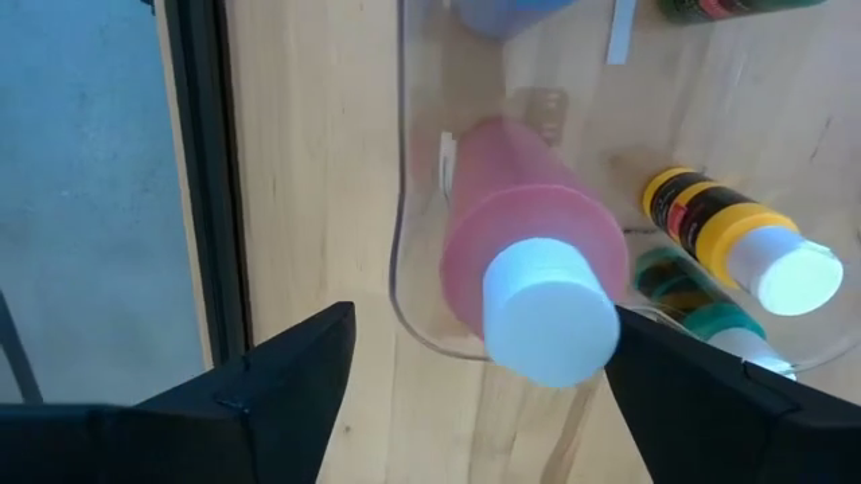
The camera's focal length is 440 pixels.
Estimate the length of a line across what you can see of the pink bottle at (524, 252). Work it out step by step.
Real size ≈ 4.6 cm
Opposite edges: (446, 240), (627, 268)
Apparent size = √((627 − 446)² + (268 − 240)²) = 183 px
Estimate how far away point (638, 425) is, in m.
0.089
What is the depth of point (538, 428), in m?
0.313
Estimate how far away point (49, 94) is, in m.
1.059
